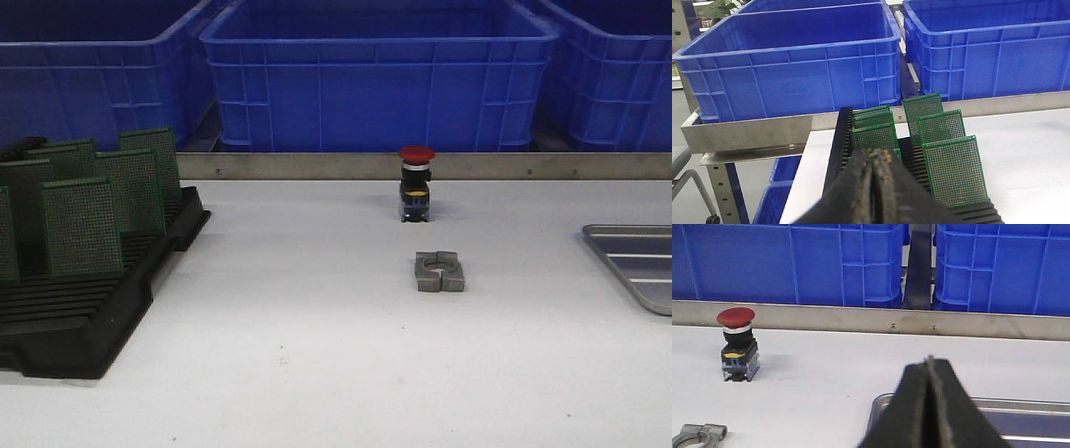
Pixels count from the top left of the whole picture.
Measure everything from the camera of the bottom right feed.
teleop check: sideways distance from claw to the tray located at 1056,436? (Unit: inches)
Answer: 4.9 inches to the right
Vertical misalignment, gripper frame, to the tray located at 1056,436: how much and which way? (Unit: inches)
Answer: 8.6 inches down
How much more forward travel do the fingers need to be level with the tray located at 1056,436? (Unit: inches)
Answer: ~9.4 inches
